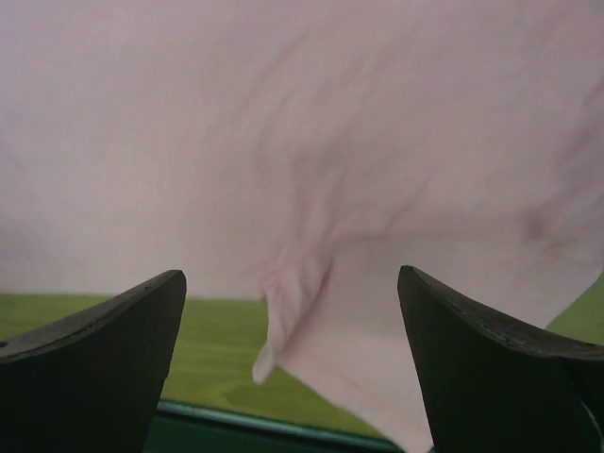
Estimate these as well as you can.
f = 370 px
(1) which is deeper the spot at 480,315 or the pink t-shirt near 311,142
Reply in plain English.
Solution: From the camera's viewpoint, the farther of the spot at 480,315 and the pink t-shirt near 311,142 is the pink t-shirt near 311,142.
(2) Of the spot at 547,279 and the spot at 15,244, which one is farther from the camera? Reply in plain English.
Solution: Measured from the camera, the farther of the spot at 15,244 and the spot at 547,279 is the spot at 15,244.
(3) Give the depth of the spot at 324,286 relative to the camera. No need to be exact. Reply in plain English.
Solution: As far as I can tell, the spot at 324,286 is 256 mm from the camera.
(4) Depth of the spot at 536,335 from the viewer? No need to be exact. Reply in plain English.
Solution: The camera is separated from the spot at 536,335 by 79 mm.
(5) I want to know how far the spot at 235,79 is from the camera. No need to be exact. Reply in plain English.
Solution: The z-distance from the camera to the spot at 235,79 is 235 mm.
